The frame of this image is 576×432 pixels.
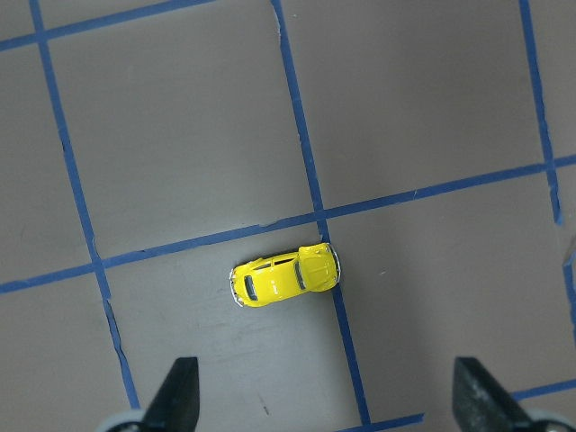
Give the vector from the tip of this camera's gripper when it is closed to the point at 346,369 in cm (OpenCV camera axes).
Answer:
(4.7, 10.8, 28.8)

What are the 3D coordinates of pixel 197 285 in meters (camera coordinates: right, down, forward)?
(-0.100, 0.075, 0.443)

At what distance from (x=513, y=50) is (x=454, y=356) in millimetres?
323

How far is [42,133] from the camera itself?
0.43 m

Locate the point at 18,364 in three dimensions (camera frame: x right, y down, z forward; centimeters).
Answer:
(-29.7, 16.2, 45.0)

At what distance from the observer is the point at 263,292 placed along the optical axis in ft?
1.32

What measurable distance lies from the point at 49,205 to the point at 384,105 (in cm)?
36.4

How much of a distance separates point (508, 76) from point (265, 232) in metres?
0.29

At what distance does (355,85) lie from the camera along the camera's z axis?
16.70 inches

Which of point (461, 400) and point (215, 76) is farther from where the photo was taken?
point (215, 76)

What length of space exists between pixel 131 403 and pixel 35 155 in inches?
11.19

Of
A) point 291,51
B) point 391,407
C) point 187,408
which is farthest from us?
point 391,407

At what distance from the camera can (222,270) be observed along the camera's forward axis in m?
0.44

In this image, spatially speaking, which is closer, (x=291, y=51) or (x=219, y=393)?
(x=291, y=51)

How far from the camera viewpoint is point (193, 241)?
17.28 inches

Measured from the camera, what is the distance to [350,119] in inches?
16.81

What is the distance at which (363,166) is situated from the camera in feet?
1.41

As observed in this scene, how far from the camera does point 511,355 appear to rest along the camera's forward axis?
445mm

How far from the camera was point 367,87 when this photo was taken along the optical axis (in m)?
0.42

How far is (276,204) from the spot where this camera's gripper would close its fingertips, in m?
0.28

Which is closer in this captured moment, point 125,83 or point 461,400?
point 461,400

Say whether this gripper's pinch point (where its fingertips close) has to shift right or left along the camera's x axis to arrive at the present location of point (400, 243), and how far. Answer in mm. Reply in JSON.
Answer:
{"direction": "right", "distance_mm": 102}

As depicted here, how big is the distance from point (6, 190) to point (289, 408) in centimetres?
37.9

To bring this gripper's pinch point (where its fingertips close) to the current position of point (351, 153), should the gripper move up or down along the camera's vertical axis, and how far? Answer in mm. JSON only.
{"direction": "up", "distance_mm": 122}

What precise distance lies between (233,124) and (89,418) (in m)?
0.36

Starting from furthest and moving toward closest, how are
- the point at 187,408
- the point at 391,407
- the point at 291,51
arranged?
the point at 391,407 > the point at 291,51 > the point at 187,408

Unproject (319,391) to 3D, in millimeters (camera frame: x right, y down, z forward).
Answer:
(29, 191, 451)
